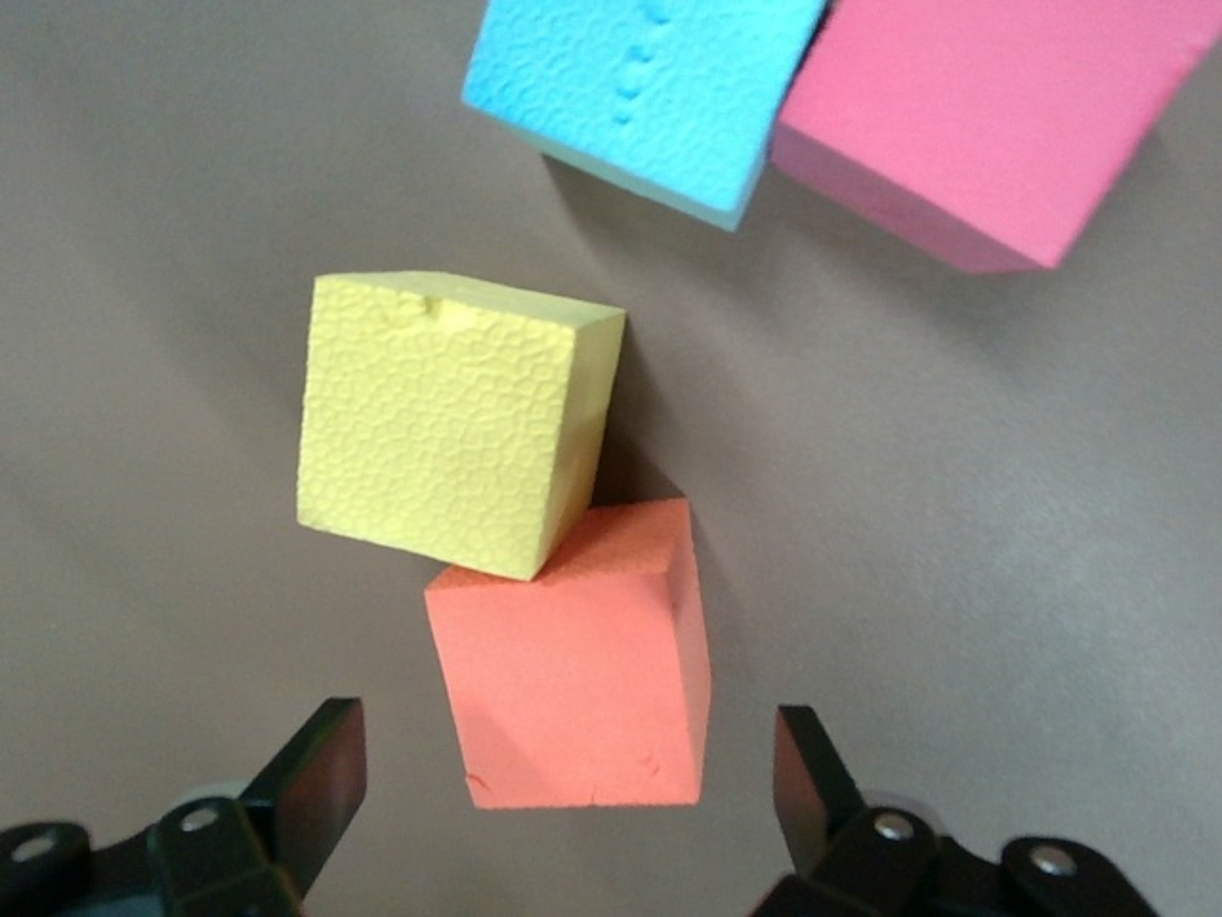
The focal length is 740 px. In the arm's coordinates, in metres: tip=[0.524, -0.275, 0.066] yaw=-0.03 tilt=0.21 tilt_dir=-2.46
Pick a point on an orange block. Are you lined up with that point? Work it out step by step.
Orange block: at (569, 661)
Spot straight below the gripper: (583, 710)
Error right in the image ≈ -0.002 m
Error up in the image ≈ 0.013 m
Image right, in the arm's axes = (cos(yaw), sin(yaw)) = (cos(-0.03), sin(-0.03)) = (1.000, -0.030)
Image up, in the arm's axes = (-sin(yaw), cos(yaw)) = (0.030, 1.000)
Move = error right · image right + error up · image up = -0.002 · (1.000, -0.030) + 0.013 · (0.030, 1.000) = (-0.002, 0.013) m
Target = tip + move = (0.524, -0.275) + (-0.002, 0.013) = (0.522, -0.262) m
Length of the move = √((-0.002)² + 0.013²) = 0.013 m
Lined up (within 0.02 m)? 0.013 < 0.02, so yes
